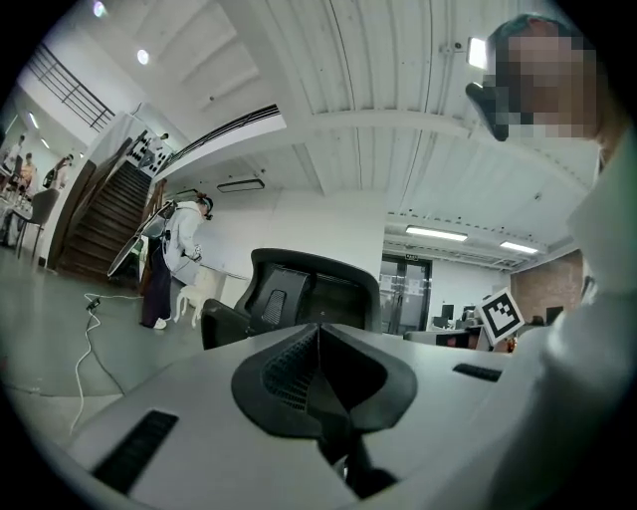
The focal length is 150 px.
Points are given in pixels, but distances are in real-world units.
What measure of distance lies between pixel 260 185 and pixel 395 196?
7.345 ft

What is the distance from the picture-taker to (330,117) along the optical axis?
120.8 centimetres

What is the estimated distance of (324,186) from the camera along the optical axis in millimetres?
2215

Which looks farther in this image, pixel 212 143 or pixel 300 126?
pixel 212 143

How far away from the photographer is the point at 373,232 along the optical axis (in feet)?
6.79

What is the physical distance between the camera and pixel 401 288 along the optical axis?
4.01m

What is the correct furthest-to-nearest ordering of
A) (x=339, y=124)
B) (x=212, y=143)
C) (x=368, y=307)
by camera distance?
1. (x=212, y=143)
2. (x=339, y=124)
3. (x=368, y=307)

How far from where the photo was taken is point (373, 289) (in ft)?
0.81

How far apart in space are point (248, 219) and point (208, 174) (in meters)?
1.40

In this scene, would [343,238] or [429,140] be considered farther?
[343,238]

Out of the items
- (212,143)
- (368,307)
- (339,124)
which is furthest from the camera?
(212,143)

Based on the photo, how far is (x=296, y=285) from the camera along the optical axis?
213 millimetres

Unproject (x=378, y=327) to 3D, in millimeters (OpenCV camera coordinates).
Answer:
(112, 135, 250)

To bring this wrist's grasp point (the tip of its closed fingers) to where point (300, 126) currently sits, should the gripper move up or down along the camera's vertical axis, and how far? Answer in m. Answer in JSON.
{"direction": "up", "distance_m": 1.362}

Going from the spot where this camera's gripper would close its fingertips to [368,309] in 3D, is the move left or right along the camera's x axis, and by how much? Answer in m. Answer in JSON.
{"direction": "right", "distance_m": 0.084}

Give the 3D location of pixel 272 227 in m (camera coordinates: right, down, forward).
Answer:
(-0.803, -0.463, 2.538)

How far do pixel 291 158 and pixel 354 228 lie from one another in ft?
4.66

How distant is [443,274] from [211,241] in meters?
6.13

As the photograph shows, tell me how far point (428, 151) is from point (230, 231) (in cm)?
352.3

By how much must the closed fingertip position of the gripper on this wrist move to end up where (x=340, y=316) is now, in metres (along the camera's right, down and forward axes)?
(0.032, 0.056, 0.140)

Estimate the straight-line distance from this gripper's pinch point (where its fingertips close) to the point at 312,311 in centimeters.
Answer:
14.2

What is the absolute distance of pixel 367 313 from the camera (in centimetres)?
25.4

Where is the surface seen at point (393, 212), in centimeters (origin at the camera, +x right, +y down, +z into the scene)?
(146.9, -80.7, 269.0)

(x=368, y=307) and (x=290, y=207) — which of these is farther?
(x=290, y=207)

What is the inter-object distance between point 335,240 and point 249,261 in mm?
1515

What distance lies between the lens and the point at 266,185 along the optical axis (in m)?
2.73

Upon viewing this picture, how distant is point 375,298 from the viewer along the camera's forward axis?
25.3 cm
